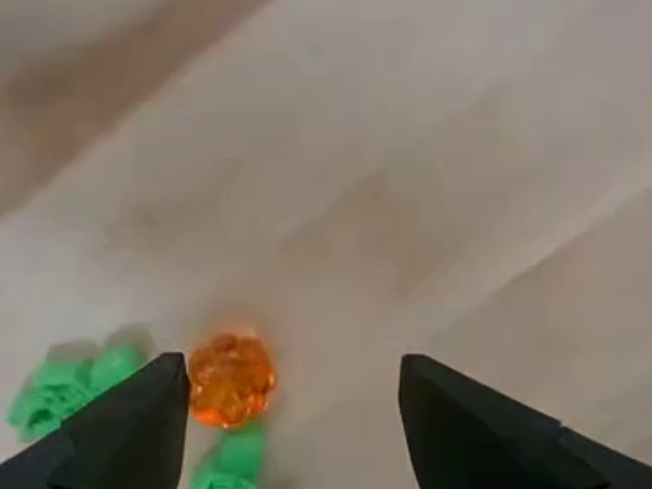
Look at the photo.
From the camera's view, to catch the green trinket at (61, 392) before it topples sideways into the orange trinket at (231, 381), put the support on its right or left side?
right
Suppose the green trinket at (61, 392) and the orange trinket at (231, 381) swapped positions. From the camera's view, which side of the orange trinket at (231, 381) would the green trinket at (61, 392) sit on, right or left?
right
